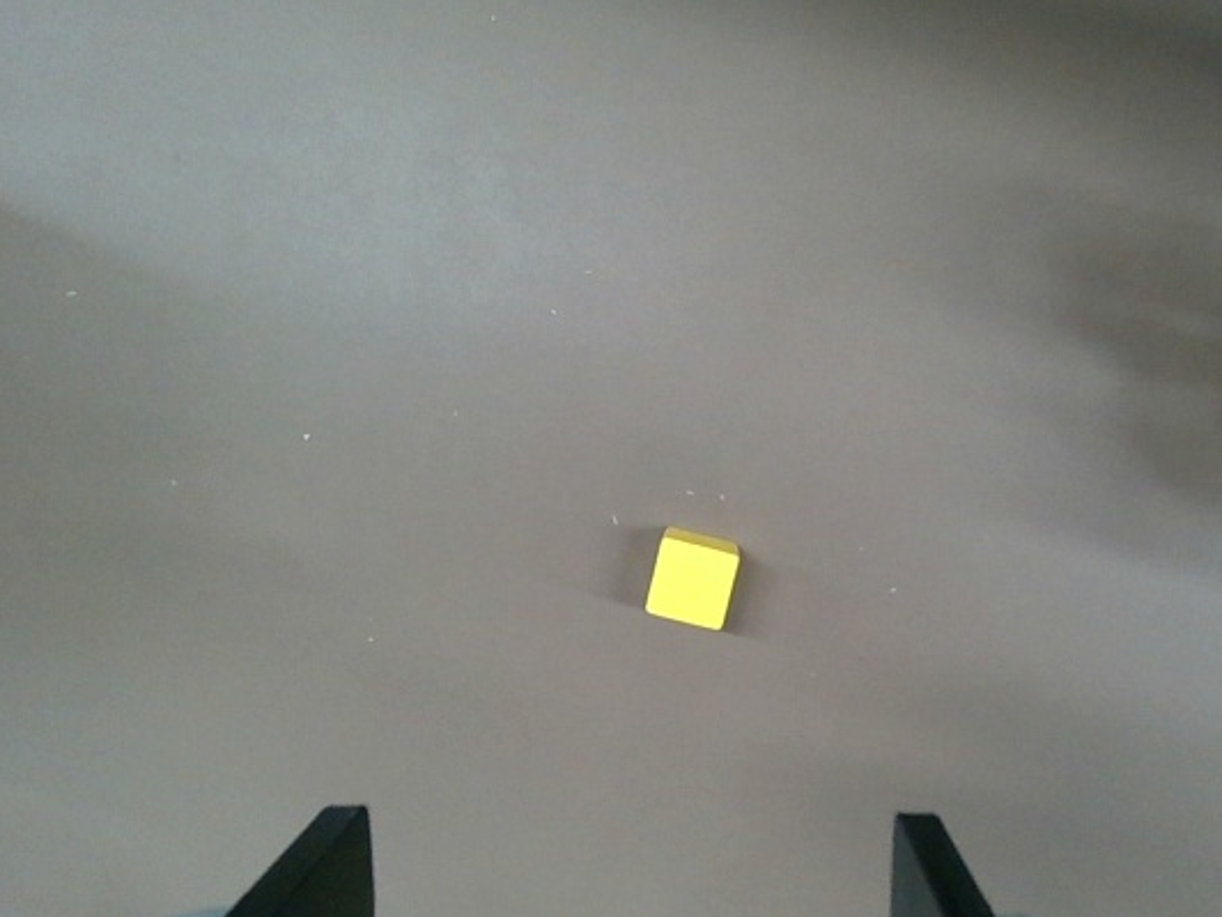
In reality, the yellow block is 4.9 centimetres wide.
